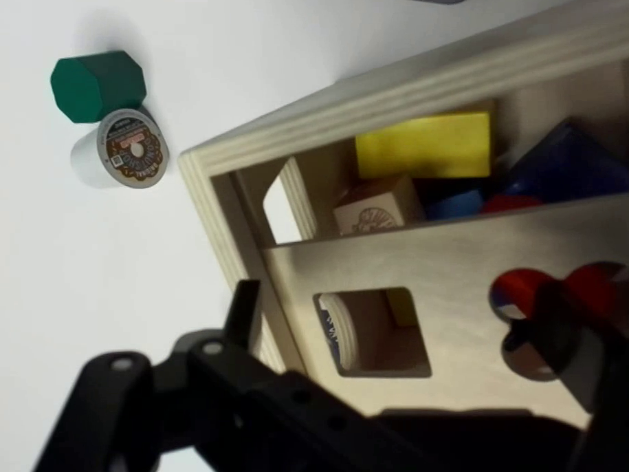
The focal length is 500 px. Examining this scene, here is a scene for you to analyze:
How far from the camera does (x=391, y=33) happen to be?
255 mm

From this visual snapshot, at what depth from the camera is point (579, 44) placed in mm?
109

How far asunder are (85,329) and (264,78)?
1.003 ft

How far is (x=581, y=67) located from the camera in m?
0.111

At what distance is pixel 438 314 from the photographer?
0.163 meters

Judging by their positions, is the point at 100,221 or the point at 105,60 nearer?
the point at 105,60

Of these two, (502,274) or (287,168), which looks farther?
(287,168)

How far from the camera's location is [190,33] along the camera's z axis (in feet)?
0.976

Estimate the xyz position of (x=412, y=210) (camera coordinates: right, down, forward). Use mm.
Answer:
(45, -12, 237)

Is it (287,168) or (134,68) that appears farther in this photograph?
(134,68)

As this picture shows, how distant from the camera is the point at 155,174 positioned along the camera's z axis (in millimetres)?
328

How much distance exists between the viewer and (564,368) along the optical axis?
0.141 meters

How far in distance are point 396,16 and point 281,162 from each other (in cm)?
11.1

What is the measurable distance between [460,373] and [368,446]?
0.334ft

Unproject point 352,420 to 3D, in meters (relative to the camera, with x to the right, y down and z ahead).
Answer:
(0.006, 0.031, 0.085)

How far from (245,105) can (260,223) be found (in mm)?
150

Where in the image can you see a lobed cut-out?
[612, 281]

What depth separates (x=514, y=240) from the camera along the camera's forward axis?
0.469 ft
